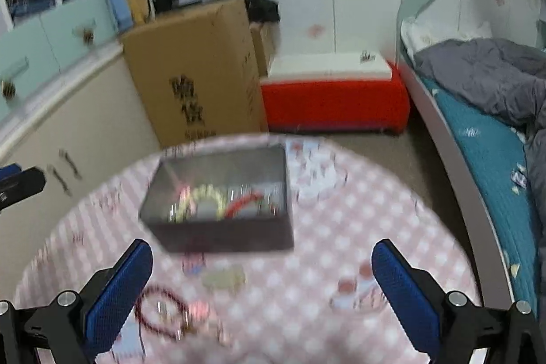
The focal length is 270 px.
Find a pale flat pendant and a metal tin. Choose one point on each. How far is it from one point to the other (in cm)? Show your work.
Pale flat pendant: at (226, 278), depth ≈ 24.8 cm
Metal tin: at (218, 231), depth ≈ 23.7 cm
Gap across the image ≈ 5.2 cm
Depth gap = 24.8 - 23.7 = 1.1 cm
Distance = √(gap across the image² + depth gap²) = √(5.2² + 1.1²) = 5.3 cm
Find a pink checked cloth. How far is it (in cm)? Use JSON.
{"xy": [350, 231], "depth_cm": 26.4}
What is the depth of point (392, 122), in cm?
132.3
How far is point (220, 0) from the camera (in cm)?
111.0
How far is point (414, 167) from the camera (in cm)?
120.9
